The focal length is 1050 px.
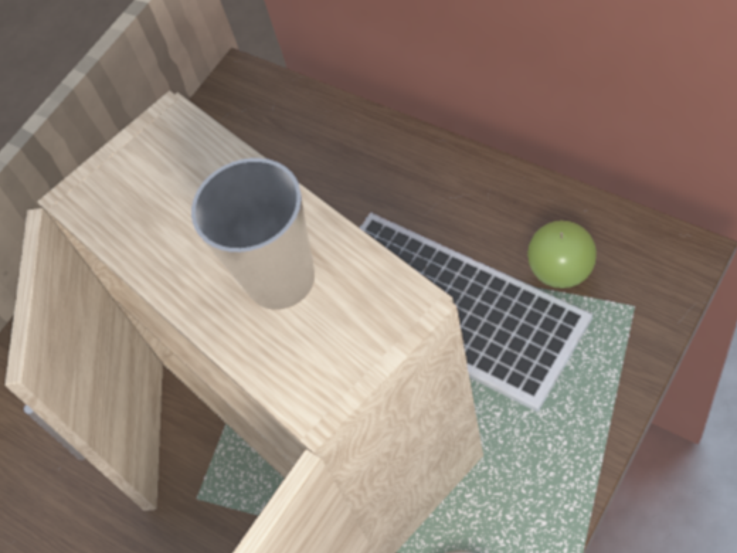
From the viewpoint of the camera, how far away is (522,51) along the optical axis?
4.306 feet

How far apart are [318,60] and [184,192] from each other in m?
0.72

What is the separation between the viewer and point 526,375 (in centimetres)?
114.9

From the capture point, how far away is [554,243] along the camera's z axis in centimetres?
116.2

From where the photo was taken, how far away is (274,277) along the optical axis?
80.3cm

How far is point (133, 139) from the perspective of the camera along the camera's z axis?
97.6 cm

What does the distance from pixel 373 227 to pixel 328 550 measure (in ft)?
1.57

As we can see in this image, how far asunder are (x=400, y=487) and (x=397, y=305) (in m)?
0.22

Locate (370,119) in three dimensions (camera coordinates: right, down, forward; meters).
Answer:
(0.003, -0.207, 1.380)

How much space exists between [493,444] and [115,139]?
0.51 metres

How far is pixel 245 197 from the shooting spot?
2.717 ft

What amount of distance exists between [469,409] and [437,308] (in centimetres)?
20.1

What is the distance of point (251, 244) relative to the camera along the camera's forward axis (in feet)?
2.84

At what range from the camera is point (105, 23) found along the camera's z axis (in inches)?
111.44

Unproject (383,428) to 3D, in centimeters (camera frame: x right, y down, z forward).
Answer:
(1.2, 12.6, 86.9)

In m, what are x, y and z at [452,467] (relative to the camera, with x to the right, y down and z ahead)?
(0.086, 0.194, 1.069)

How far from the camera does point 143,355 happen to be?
117.9 cm
